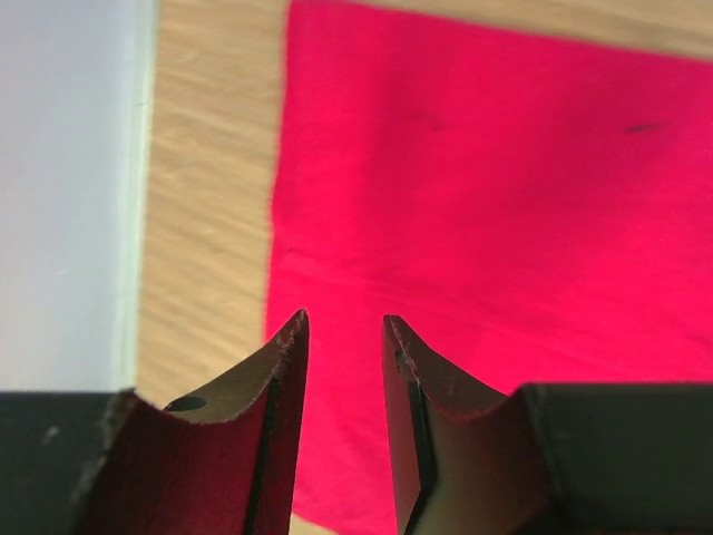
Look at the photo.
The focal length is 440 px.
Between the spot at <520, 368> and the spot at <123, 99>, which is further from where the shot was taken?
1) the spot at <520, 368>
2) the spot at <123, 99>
2
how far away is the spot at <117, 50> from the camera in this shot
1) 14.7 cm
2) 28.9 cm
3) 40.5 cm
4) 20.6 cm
2
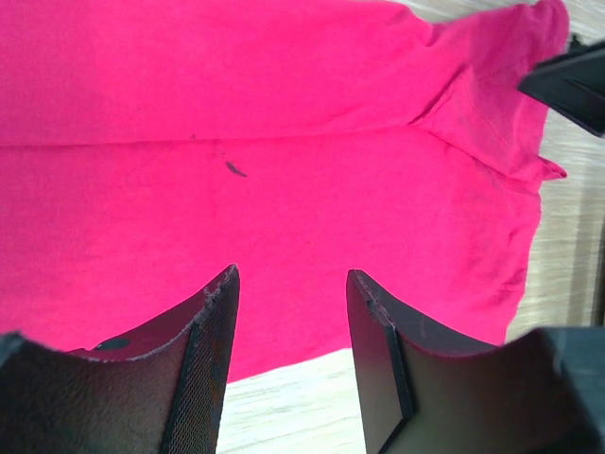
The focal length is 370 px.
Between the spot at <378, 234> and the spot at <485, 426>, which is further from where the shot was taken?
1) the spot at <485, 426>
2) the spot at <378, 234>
2
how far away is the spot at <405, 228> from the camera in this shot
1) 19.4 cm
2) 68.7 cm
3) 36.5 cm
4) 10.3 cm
3
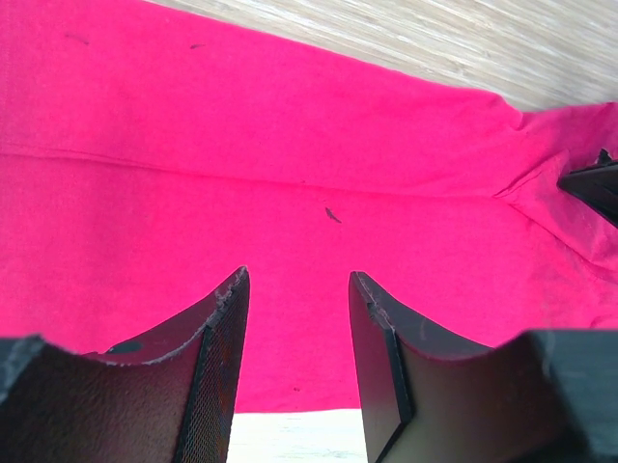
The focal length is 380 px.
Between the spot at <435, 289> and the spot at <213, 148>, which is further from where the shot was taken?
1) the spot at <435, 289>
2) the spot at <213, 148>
1
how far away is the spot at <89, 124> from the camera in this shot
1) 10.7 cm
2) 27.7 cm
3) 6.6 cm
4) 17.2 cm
2
